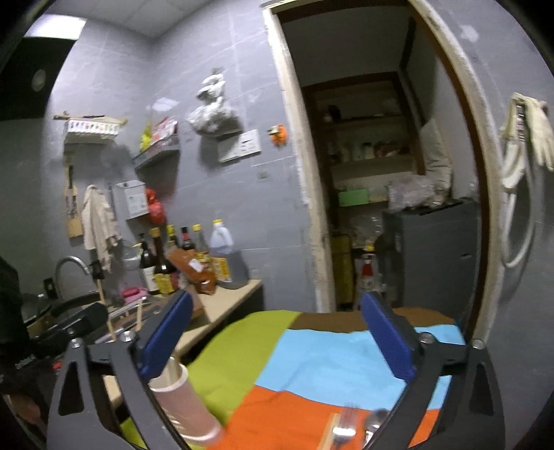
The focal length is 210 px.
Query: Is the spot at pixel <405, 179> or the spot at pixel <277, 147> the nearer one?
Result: spot at pixel <277, 147>
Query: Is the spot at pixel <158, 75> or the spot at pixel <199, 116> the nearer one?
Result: spot at pixel <199, 116>
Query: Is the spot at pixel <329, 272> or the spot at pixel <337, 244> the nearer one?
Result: spot at pixel <329, 272>
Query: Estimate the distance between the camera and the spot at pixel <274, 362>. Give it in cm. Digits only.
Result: 32.2
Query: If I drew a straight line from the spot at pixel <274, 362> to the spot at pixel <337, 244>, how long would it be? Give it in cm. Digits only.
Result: 140.2
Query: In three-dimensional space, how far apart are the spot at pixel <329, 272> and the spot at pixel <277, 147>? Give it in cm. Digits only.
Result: 47.6
